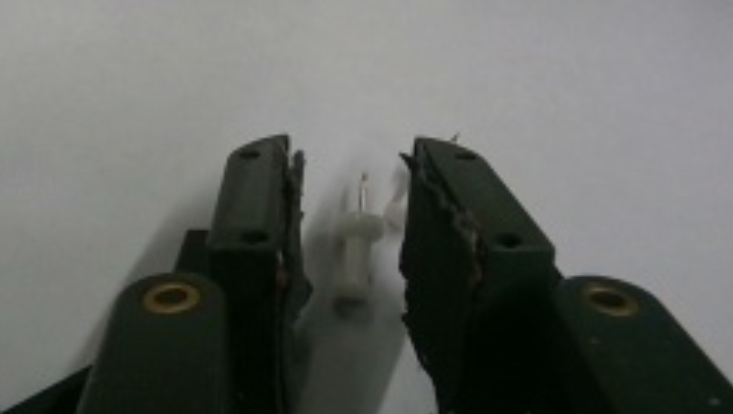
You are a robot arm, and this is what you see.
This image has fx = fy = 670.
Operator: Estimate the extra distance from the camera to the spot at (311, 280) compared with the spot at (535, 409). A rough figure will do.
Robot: 4 cm
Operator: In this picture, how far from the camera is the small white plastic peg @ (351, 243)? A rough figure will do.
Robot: 11 cm
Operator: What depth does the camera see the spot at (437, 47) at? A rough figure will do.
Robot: 15 cm
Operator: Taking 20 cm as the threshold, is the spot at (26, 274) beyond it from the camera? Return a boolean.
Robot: False
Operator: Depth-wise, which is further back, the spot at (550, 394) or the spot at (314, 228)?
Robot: The spot at (314, 228)
